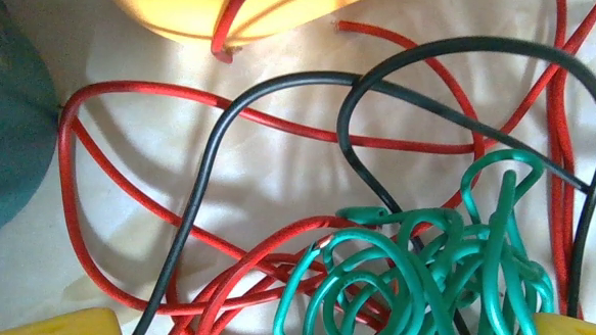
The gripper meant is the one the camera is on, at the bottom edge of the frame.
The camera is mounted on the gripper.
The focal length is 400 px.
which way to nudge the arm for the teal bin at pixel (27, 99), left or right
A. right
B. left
B. left

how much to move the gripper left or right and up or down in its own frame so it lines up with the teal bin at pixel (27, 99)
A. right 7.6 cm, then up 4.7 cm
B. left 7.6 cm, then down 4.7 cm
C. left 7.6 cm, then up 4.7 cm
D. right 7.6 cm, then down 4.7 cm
C. left 7.6 cm, then up 4.7 cm

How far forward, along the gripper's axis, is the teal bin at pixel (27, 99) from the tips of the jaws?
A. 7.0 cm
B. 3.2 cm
B. 3.2 cm

